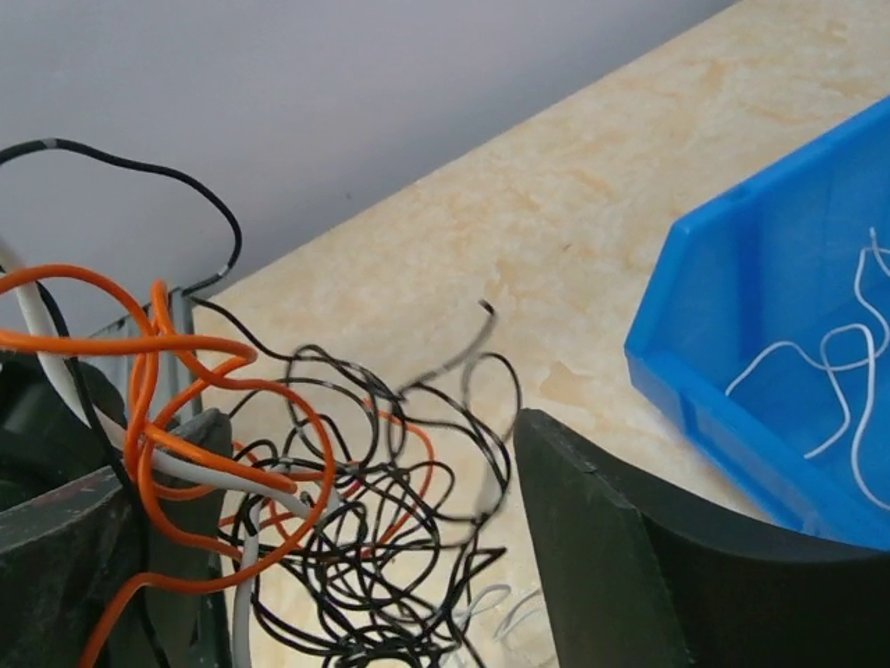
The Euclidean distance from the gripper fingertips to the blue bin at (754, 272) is 23.2 centimetres.
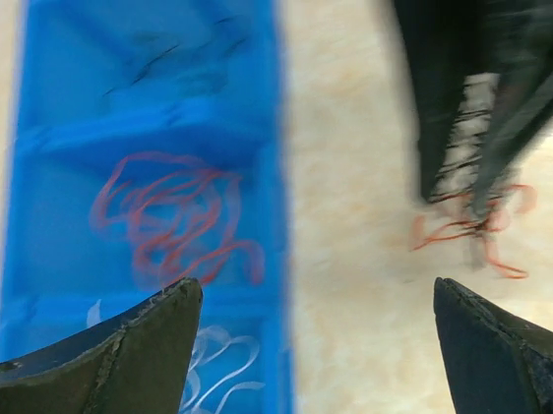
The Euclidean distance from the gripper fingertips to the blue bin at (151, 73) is 44.6 centimetres.
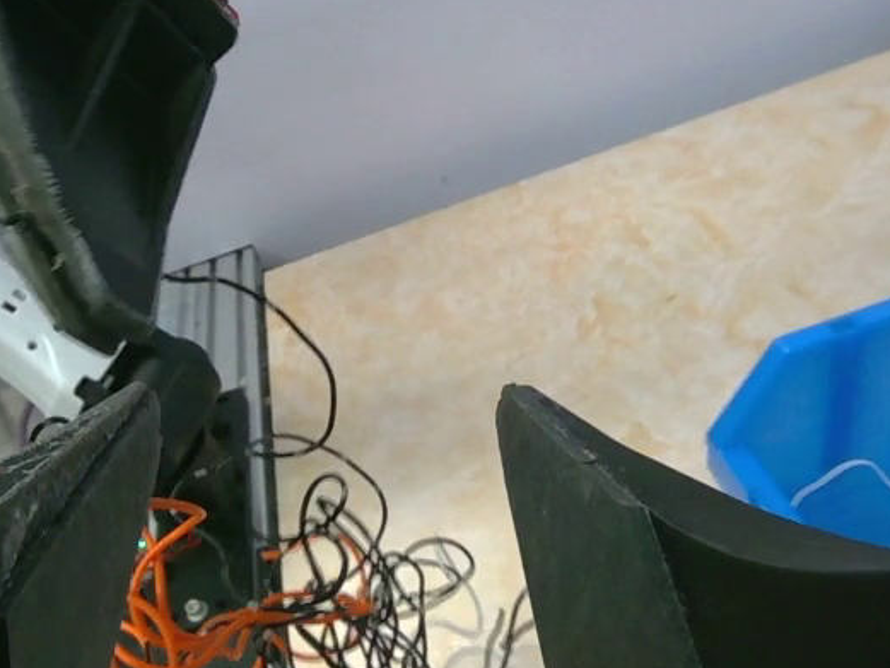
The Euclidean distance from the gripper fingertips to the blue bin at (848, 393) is 33.8 centimetres.
